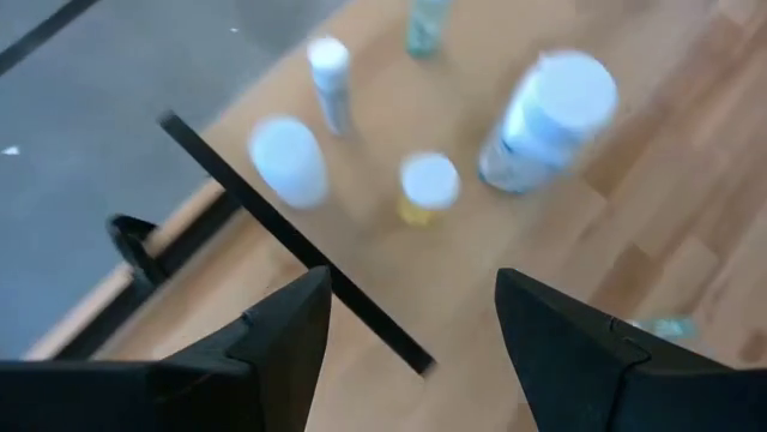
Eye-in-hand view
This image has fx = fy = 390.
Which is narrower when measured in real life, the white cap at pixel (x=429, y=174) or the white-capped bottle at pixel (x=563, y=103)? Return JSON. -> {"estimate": "white cap"}
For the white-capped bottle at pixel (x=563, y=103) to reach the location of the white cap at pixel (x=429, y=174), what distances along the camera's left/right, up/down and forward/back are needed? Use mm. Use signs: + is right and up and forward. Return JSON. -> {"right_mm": -58, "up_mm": -30, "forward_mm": 14}
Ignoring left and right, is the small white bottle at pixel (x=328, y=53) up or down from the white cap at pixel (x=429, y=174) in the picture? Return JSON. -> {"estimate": "up"}
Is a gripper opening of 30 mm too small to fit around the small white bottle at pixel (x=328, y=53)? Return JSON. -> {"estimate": false}
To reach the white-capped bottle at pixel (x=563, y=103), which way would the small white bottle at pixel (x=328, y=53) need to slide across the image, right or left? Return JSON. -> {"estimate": "right"}
